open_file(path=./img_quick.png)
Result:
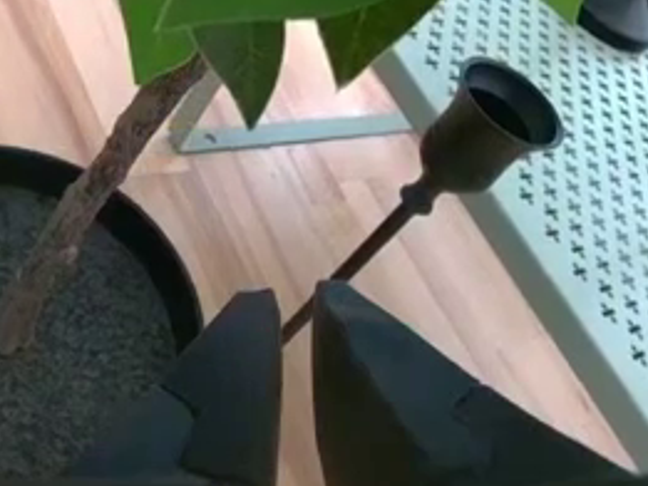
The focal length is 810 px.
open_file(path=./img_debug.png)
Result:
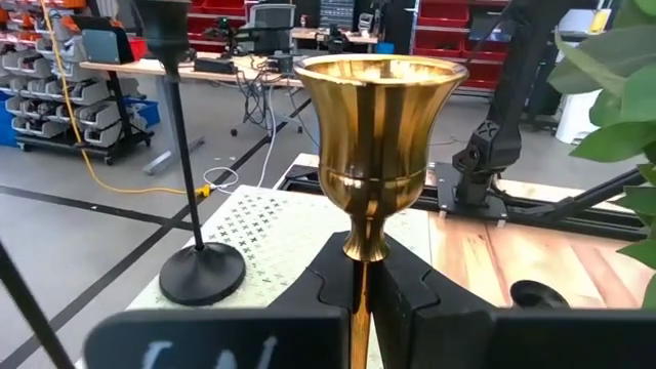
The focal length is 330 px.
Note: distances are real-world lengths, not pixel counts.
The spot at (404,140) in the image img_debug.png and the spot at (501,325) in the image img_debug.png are 2in apart.
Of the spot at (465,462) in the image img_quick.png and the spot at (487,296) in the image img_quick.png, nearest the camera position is the spot at (465,462) in the image img_quick.png.
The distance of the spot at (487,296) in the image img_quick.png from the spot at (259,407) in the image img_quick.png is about 18in.
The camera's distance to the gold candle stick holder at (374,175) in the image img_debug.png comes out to 3in.
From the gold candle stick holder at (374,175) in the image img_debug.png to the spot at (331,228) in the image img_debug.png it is 11in.
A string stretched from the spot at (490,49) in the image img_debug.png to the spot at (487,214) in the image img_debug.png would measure 157in.
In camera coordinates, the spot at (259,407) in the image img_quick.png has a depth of 3in.
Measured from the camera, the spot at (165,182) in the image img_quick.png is 16in away.
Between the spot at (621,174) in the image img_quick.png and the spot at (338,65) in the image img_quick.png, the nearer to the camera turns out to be the spot at (338,65) in the image img_quick.png.
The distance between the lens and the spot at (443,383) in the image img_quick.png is 3in.
